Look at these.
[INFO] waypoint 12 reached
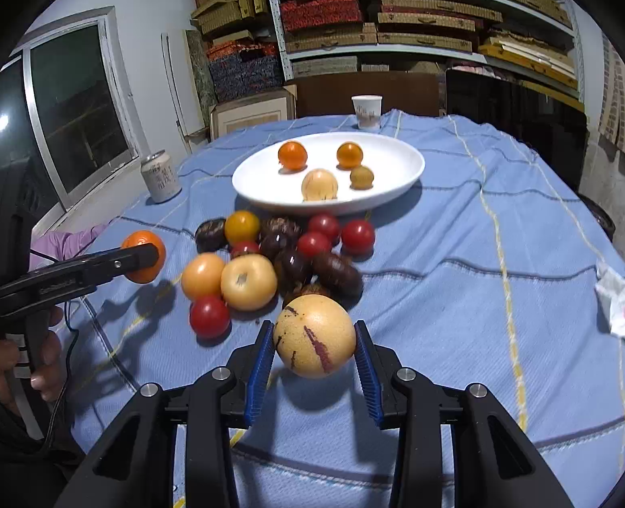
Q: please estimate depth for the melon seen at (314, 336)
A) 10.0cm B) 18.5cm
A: A) 10.0cm
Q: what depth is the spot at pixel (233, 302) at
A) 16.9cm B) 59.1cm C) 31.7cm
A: A) 16.9cm
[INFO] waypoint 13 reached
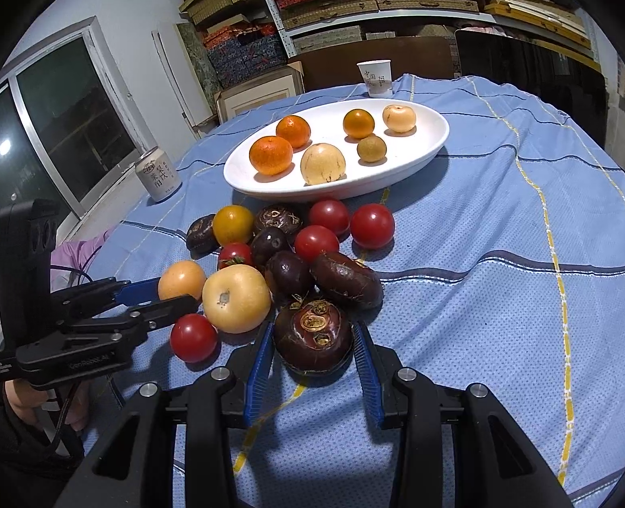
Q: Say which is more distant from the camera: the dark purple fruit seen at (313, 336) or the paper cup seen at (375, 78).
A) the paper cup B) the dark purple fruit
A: A) the paper cup
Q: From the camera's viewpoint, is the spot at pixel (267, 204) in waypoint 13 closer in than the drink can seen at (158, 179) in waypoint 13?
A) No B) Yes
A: B) Yes
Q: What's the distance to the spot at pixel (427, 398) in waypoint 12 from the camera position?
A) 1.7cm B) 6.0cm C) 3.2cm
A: B) 6.0cm
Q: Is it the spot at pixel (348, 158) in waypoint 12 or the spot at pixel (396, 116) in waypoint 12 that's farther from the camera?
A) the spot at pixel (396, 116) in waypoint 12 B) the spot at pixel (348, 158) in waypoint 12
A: A) the spot at pixel (396, 116) in waypoint 12
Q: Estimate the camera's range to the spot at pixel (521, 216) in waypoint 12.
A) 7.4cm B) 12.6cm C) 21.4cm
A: C) 21.4cm
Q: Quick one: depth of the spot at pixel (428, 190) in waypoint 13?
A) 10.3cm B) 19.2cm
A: B) 19.2cm
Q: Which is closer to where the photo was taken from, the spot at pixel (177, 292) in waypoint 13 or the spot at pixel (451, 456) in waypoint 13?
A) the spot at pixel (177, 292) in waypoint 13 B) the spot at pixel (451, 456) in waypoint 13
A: B) the spot at pixel (451, 456) in waypoint 13
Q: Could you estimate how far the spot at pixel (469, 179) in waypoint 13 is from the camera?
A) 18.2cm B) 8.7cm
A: A) 18.2cm
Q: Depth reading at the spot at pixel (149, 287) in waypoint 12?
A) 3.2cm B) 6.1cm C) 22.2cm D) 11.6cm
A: C) 22.2cm
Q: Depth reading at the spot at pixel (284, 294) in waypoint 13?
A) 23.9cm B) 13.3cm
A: B) 13.3cm
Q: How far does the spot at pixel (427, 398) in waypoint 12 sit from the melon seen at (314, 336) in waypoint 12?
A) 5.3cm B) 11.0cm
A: A) 5.3cm
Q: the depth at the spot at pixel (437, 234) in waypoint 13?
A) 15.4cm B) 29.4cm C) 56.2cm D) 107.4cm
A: A) 15.4cm
